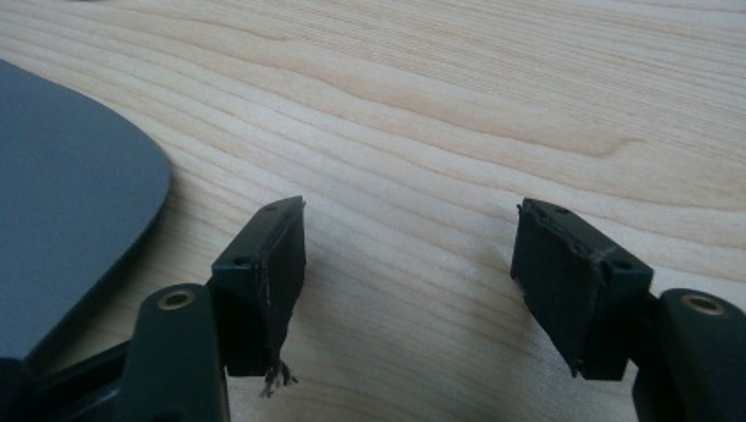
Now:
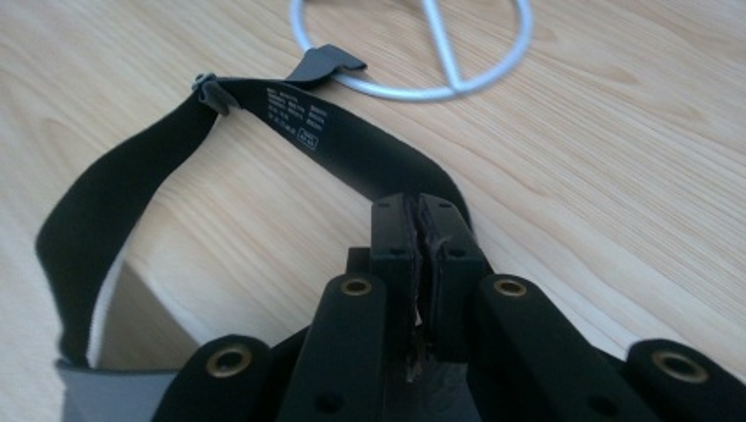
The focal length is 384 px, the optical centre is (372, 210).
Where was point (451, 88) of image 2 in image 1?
out of view
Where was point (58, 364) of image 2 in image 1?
out of view
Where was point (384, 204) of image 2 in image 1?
moved
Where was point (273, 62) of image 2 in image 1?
out of view
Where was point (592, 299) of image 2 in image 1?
[347, 117]
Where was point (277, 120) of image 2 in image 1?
out of view
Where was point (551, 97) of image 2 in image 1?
out of view
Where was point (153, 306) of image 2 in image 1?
out of view
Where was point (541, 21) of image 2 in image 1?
out of view
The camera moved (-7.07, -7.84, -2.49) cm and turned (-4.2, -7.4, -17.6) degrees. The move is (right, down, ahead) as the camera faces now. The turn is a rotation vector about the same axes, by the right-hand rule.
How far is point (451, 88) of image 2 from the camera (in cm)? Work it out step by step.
In image 1: out of view, so can't triangulate
Estimated depth ≈ 19.4 cm
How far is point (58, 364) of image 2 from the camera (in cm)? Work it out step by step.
In image 1: out of view, so can't triangulate
Estimated depth ≈ 11.5 cm
